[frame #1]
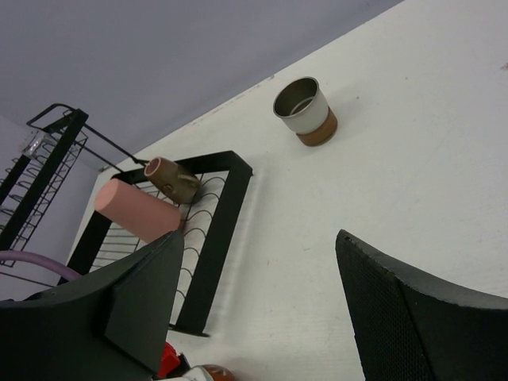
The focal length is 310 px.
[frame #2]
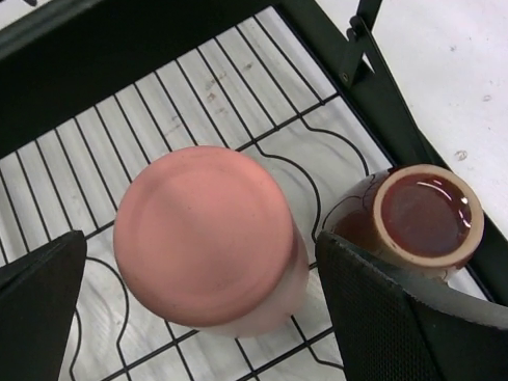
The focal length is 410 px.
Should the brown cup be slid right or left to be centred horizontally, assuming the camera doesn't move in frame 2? left
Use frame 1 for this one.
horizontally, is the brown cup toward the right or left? left
